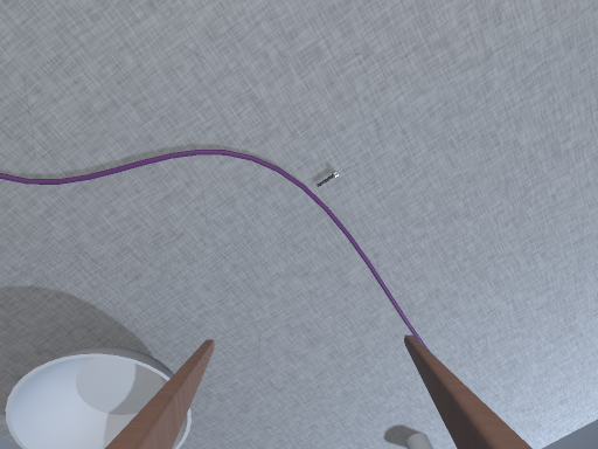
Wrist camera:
Guess how far the bolt at pixel (334, 174) is from the lens.

23.3 centimetres.

If I drew a straight line from the bowl at pixel (85, 399) to the bolt at pixel (334, 174), how long would it be?

29.1 centimetres.

Which sits closer to the camera, point (57, 119) or the bowl at pixel (85, 399), in this frame?

Point (57, 119).

What's the depth of point (557, 385) in this frame?

36.1 centimetres.

Please determine how far apart point (513, 380) and point (305, 374) are.

23.6 centimetres.

Judging by depth only, is point (589, 291) nearer to the viewer than point (526, 50)? Reply YES or NO.

NO.

Work out how far point (513, 380) is from the camera's viewpoint.

34.8 centimetres.

Which of point (305, 374) and point (403, 206) is at the front, depth-wise?

Point (403, 206).

